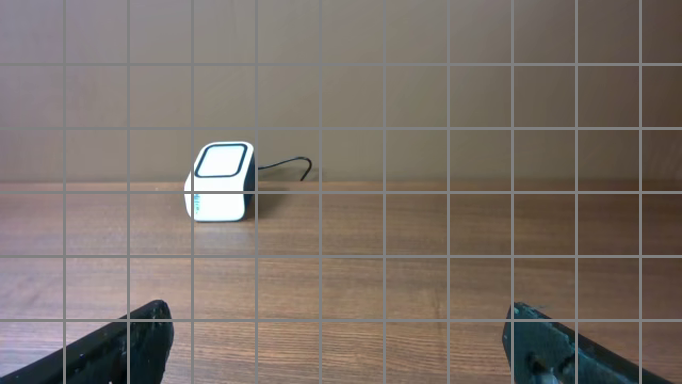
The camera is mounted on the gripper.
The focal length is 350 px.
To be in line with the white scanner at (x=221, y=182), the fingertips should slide 0.173 m to the left.
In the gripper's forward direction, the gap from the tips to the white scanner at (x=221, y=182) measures 0.391 m.
